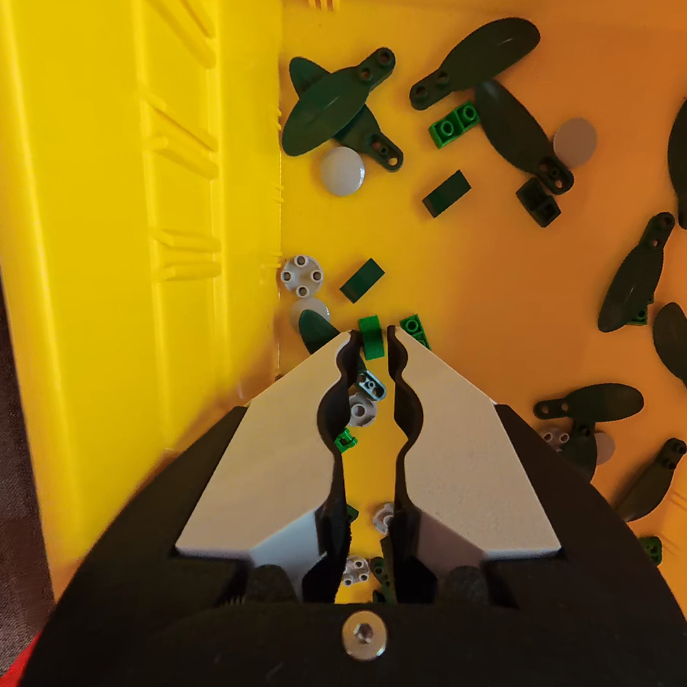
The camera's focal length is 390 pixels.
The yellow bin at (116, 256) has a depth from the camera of 7.0 cm.
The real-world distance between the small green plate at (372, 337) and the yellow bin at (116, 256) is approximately 9.5 cm.
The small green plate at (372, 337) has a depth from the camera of 15.0 cm.
